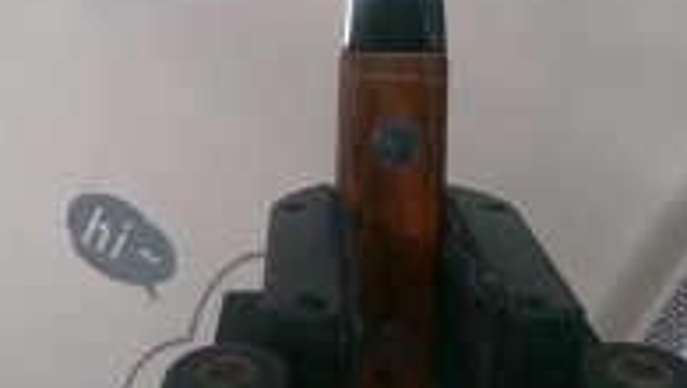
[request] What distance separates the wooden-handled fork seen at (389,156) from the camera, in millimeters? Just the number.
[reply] 83
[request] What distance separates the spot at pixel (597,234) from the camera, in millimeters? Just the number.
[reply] 181
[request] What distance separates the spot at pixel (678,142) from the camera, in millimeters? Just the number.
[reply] 180
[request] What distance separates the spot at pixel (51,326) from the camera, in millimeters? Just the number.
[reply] 195
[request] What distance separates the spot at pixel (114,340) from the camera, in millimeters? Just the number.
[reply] 193
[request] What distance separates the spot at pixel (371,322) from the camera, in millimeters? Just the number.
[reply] 89
